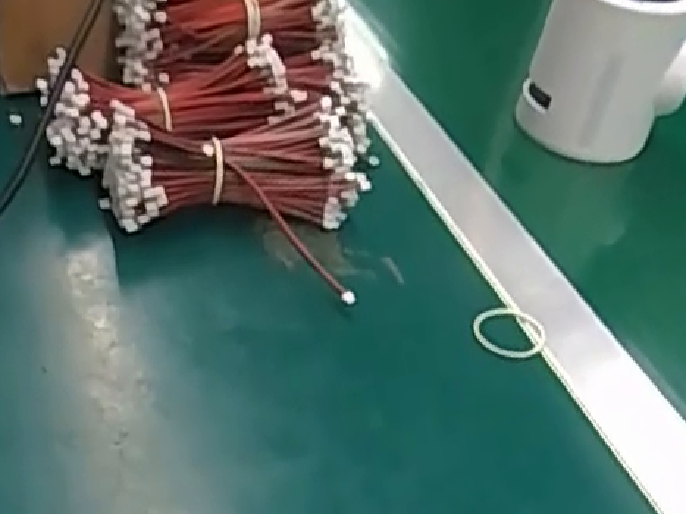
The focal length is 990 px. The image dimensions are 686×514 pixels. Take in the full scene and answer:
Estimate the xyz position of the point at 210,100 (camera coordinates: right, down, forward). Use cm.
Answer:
(-6.9, -8.1, 51.8)

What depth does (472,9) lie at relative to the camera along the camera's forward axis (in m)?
1.394

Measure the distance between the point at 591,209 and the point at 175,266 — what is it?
29.3 centimetres

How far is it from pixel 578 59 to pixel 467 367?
0.811 ft

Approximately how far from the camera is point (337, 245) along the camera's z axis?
500mm

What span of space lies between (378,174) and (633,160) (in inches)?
6.70

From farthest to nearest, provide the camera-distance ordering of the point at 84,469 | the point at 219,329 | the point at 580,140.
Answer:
the point at 580,140
the point at 219,329
the point at 84,469

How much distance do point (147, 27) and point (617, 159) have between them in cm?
29.5

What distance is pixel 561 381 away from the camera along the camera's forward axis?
0.446 m

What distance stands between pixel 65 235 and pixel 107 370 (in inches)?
4.39

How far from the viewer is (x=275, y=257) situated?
0.481m

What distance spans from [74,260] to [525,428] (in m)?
0.219

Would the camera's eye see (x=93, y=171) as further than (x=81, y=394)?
Yes

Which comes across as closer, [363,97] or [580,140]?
[363,97]

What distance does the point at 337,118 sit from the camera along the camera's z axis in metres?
0.503

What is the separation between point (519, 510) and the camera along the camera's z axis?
0.373 metres

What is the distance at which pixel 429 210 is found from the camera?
532mm

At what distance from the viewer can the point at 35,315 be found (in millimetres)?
426

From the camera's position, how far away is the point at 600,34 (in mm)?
593

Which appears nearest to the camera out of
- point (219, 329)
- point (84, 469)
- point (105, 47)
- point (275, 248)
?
point (84, 469)

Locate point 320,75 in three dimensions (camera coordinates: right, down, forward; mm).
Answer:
(-13, -100, 564)

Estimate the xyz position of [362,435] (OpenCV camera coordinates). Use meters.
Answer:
(0.007, 0.070, 0.389)

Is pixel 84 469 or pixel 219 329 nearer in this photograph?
pixel 84 469
